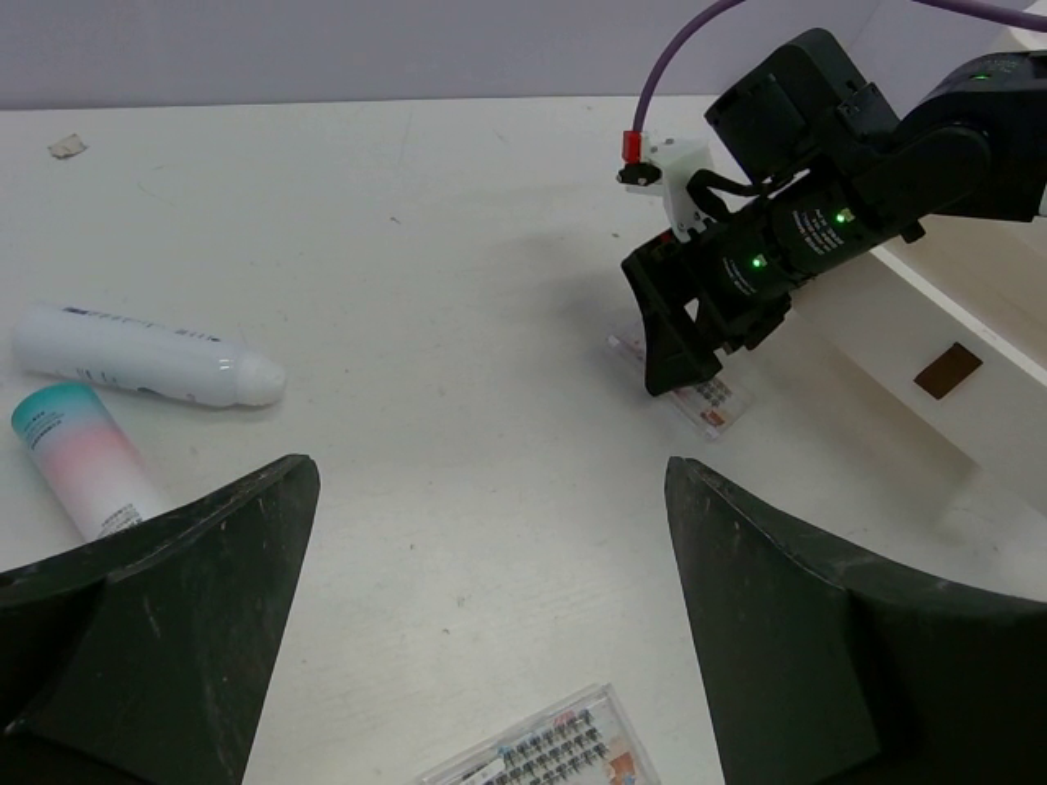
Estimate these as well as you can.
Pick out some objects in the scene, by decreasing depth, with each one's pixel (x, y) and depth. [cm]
white bottle: [120, 352]; 38.9 cm
clear plastic case: [588, 738]; 36.0 cm

